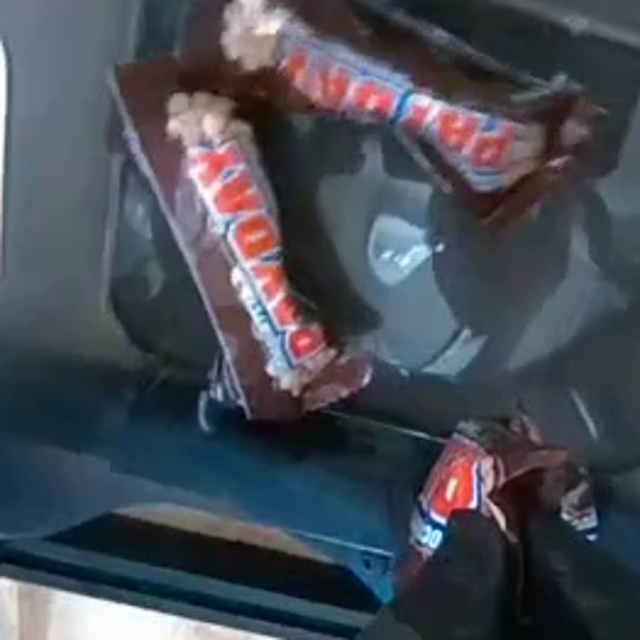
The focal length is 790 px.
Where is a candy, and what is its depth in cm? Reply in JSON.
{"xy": [282, 374], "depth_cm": 20.1}
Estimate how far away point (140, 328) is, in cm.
23.2
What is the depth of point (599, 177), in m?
0.211
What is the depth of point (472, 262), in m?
0.222
